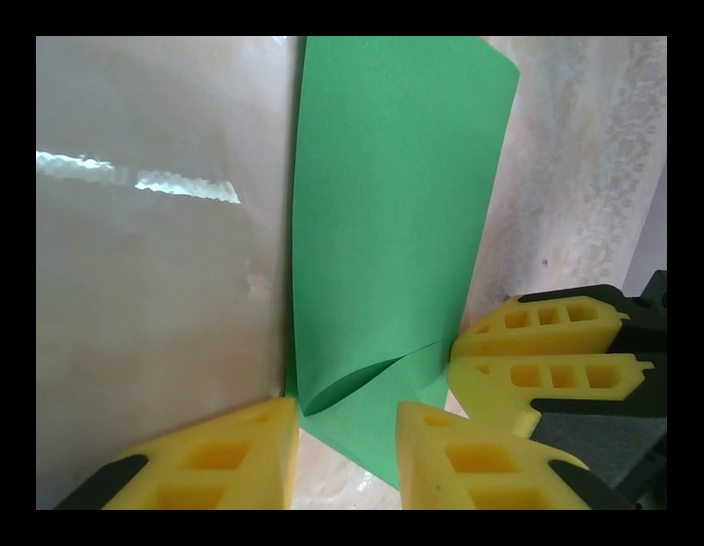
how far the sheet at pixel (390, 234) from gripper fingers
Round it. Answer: Approx. 0.05 m
